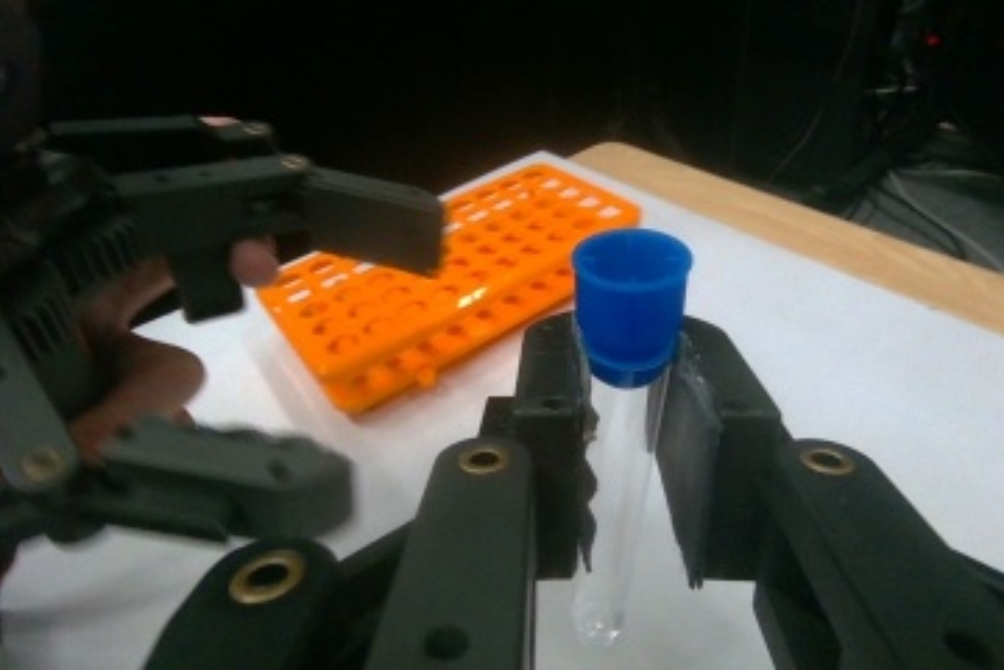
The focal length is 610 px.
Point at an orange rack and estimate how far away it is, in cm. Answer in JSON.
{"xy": [458, 274], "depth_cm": 38.0}
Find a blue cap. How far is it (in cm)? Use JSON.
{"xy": [631, 319], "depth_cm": 7.4}
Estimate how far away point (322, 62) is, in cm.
90.6
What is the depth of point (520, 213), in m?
0.44
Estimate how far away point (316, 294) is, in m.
0.38
